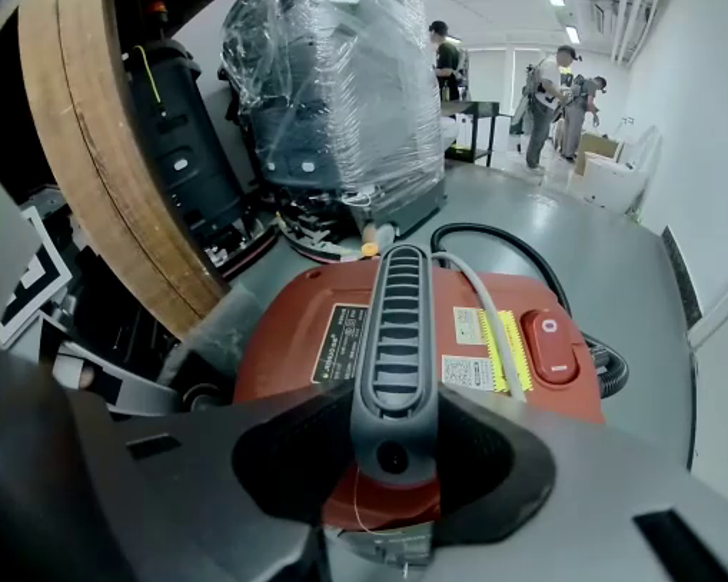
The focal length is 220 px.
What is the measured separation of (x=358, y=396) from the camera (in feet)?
0.289

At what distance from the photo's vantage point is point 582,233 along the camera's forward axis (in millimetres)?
764

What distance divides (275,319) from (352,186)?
0.616 meters

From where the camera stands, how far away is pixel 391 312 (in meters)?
0.108

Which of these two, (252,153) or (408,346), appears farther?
(252,153)

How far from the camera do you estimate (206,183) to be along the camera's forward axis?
73.5 cm

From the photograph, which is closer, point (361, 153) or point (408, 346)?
point (408, 346)

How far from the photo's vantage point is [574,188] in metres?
1.579

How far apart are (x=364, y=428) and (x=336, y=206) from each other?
2.535 feet

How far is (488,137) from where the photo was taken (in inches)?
64.45

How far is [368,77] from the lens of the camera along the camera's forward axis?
1.505 feet

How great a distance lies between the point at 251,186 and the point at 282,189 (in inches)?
32.33

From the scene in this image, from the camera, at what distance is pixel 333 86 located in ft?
1.448

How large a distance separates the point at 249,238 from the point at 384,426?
3.743ft

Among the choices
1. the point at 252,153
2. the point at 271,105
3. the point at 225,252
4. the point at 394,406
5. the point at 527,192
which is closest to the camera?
the point at 394,406

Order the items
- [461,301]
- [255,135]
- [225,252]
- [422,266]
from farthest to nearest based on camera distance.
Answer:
[225,252] → [255,135] → [461,301] → [422,266]

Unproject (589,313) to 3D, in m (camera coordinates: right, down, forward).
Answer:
(0.734, 0.090, 0.488)

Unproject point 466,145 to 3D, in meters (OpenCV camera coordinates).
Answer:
(0.930, -1.369, 1.624)

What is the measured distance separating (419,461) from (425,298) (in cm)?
7.7

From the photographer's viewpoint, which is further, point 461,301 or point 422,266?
point 461,301

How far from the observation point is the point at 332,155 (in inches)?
22.91

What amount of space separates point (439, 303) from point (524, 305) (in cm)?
6.6

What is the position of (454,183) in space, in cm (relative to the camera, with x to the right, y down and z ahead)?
(60.4, -73.7, 129.5)
